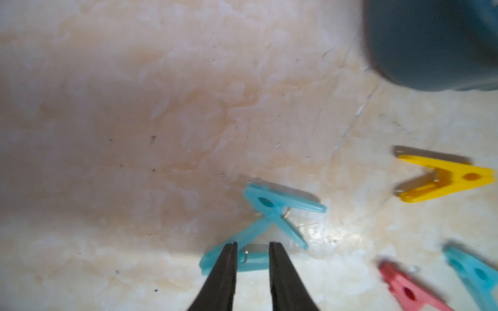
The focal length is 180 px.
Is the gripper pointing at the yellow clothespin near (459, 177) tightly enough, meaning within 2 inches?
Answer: No
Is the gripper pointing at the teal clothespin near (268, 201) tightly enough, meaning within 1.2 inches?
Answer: Yes
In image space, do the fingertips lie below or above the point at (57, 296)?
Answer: Above
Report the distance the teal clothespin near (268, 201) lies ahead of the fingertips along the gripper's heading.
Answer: 30 millimetres
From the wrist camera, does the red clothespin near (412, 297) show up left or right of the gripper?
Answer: Right
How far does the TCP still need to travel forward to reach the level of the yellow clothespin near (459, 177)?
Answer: 32 millimetres
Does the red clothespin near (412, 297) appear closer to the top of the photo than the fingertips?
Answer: No
